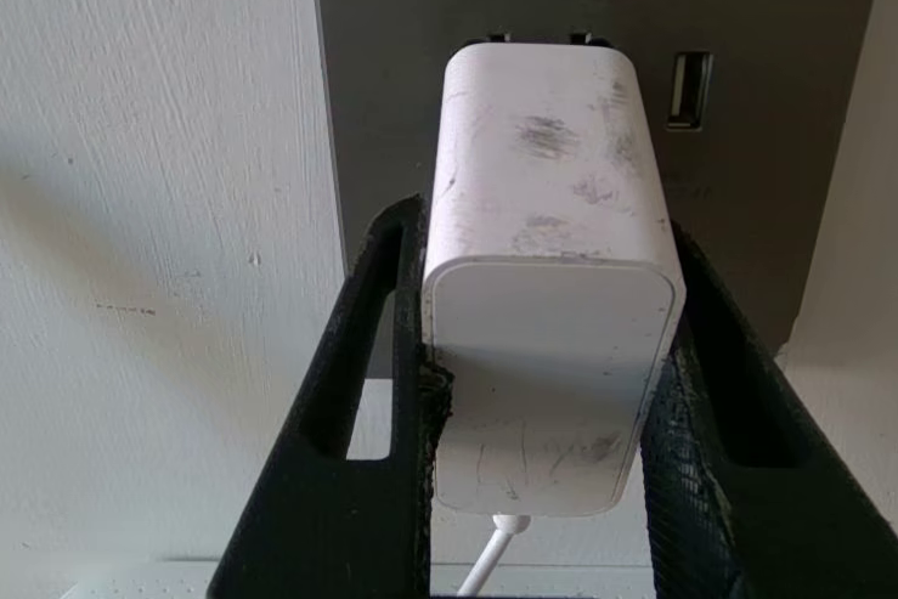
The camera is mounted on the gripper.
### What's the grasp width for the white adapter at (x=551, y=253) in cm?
2.9 cm

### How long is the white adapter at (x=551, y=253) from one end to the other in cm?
My estimate is 6.8 cm.

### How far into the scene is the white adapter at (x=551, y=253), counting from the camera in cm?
I'd estimate 8.6 cm.

